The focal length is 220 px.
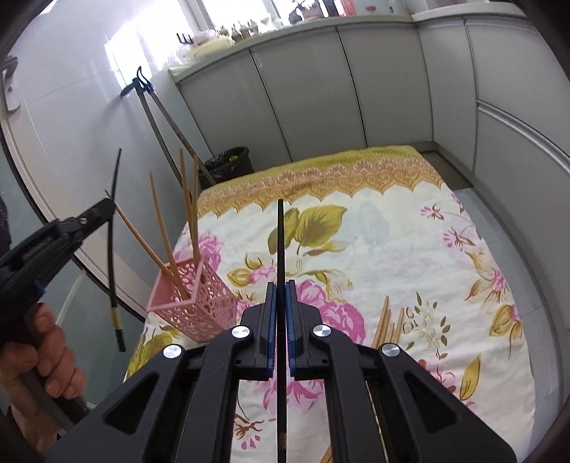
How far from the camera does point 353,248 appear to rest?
0.317 metres

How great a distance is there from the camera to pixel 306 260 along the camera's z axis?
331mm

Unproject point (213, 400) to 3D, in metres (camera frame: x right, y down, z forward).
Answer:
(-0.017, 0.042, 0.043)

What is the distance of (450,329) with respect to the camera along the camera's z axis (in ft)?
0.581

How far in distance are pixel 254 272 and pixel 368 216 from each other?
21.0 cm

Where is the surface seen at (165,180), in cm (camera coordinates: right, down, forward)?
(-44.3, -21.3, 74.7)

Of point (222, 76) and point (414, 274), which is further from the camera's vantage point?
point (222, 76)

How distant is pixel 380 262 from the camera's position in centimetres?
28.4

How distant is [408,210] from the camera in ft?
1.080

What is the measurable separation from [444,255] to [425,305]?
86 millimetres

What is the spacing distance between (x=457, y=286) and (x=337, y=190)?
29.5cm

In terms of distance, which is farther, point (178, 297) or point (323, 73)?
point (323, 73)

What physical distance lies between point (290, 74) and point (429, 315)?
101.7cm

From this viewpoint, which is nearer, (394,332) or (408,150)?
(394,332)

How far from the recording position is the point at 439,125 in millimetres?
781

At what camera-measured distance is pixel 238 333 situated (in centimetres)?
7.6

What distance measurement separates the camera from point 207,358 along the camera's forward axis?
0.198ft

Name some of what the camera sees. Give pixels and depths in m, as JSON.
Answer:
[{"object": "pink holder", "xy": [194, 306], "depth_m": 0.215}, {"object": "floral cloth", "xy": [392, 249], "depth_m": 0.291}]
